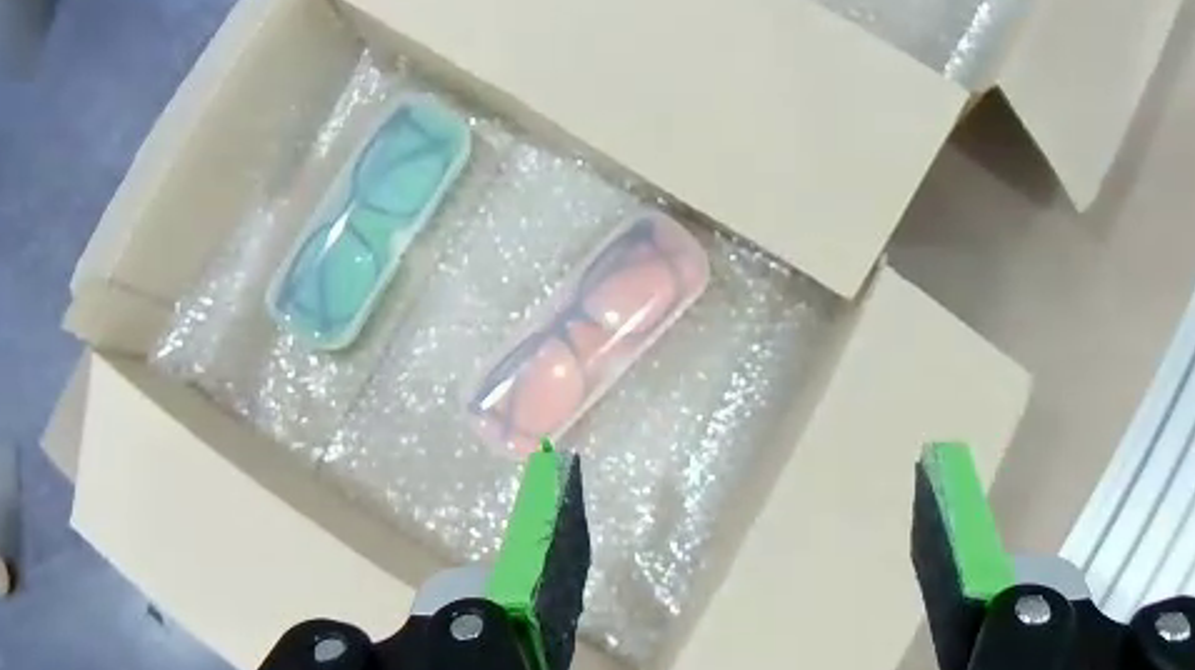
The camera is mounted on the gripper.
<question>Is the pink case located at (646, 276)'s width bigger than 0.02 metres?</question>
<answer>yes</answer>
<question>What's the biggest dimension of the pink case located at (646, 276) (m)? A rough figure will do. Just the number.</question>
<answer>0.17</answer>
